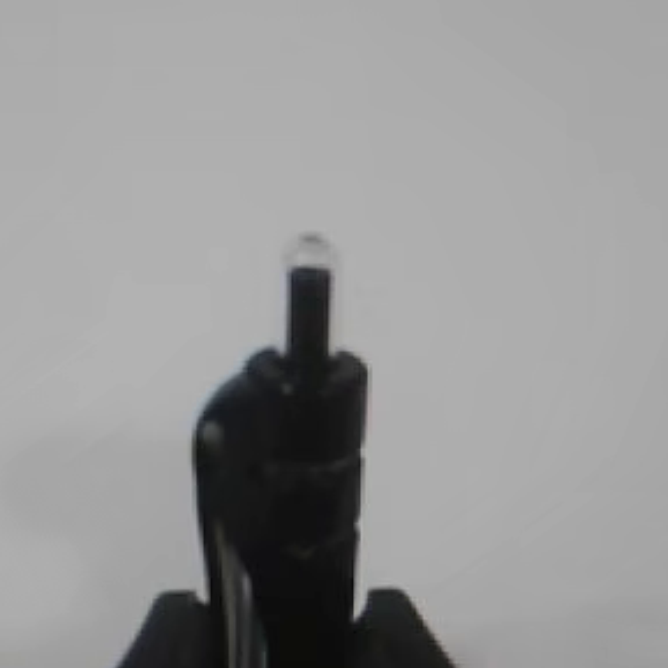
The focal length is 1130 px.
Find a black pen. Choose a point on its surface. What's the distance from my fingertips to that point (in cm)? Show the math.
Where the fingertips would meet: pixel (272, 624), depth: about 12.1 cm
Black pen: pixel (294, 451), depth: about 10.5 cm
Ahead = object depth - fingertip depth = 10.5 - 12.1 = -1.6 cm
Right of the fingertips: about 0.2 cm
Down from the fingertips: about -1.9 cm
Distance = sqrt(ahead^2 + right^2 + down^2) = sqrt((-1.6)^2 + 0.2^2 + (-1.9)^2) = 2.5 cm
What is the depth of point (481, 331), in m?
0.44
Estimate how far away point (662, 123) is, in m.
0.52
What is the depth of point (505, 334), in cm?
43.8
